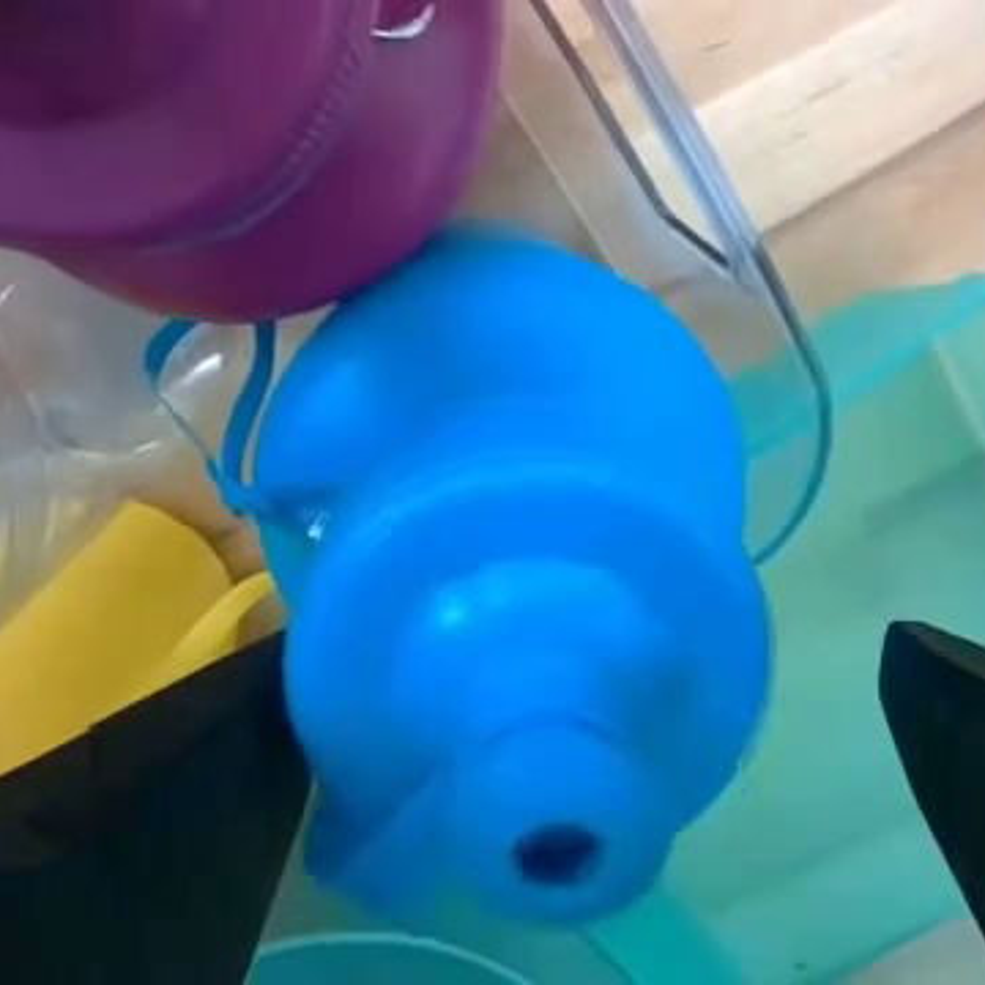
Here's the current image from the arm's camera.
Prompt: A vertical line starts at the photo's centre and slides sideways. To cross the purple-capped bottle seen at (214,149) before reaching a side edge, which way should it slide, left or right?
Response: Left.

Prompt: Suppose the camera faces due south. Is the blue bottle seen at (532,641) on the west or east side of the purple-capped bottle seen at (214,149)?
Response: West.

